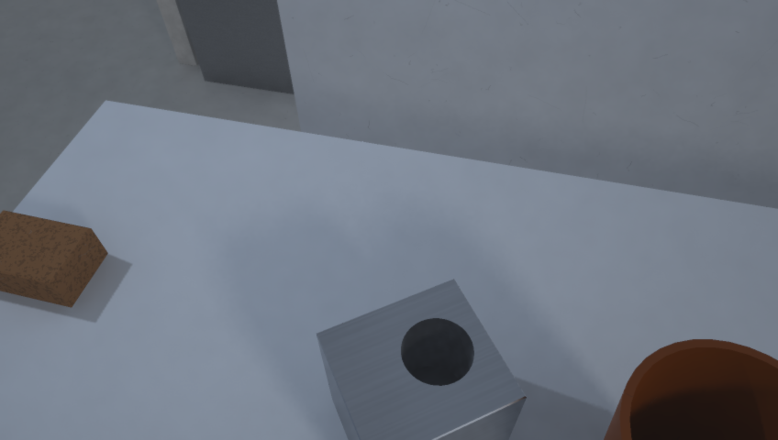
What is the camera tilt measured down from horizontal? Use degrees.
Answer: 51
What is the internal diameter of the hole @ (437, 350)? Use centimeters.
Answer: 2.8
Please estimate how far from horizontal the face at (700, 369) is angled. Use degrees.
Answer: 84
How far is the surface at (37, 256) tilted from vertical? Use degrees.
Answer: 90
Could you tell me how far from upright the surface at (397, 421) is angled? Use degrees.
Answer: 90
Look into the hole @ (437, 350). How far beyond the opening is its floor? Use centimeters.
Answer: 4.5
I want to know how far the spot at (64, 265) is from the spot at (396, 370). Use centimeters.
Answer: 19.7
